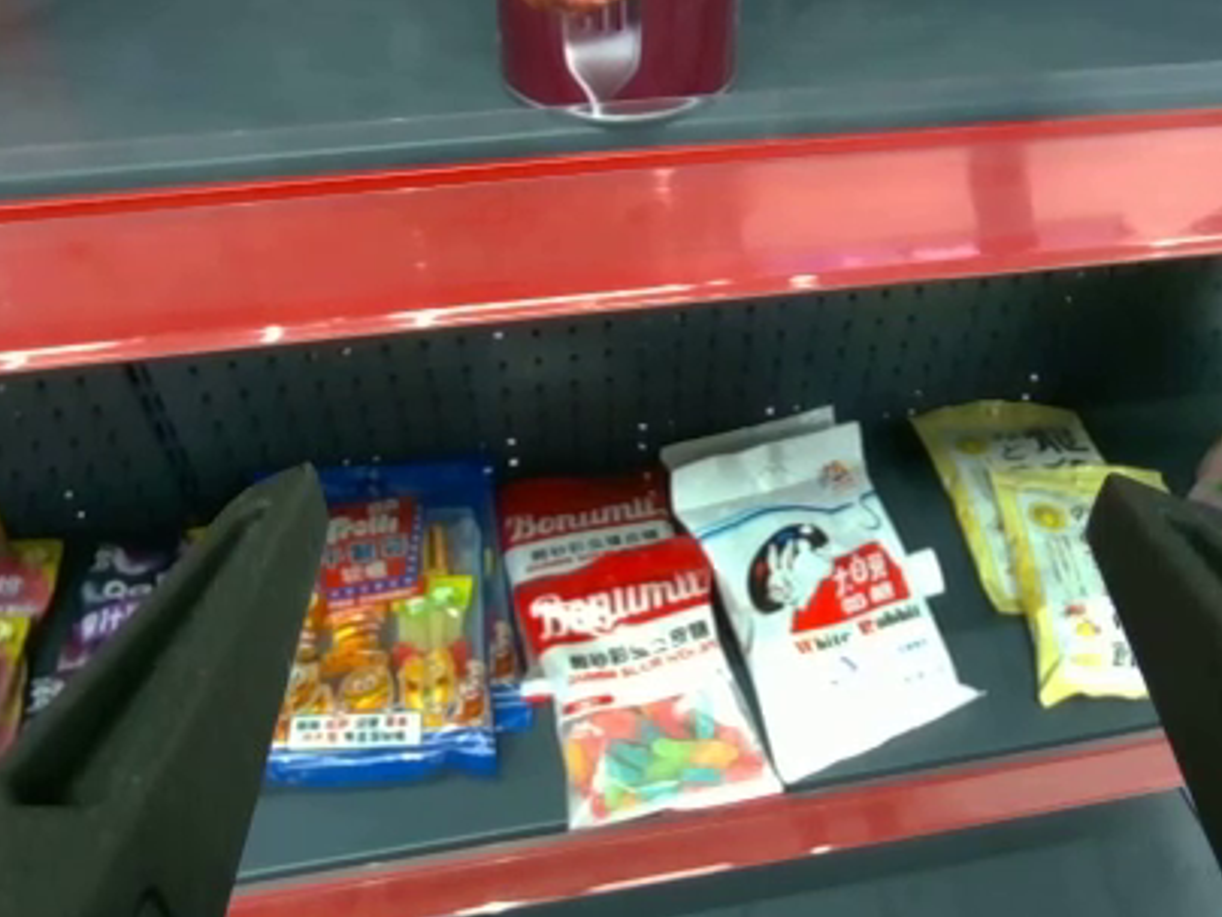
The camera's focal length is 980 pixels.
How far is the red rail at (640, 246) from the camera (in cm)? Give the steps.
True span ≈ 3.9 cm
Edge pixels: (633, 152), (646, 306)
Span in pixels = √((646 - 633)² + (306 - 152)²) = 155 px
Depth = focal length · true span / span in pixels = 980 · 3.9 / 155 = 24.7 cm
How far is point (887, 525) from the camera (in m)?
0.655
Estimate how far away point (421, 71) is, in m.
0.278
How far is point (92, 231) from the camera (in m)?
0.239
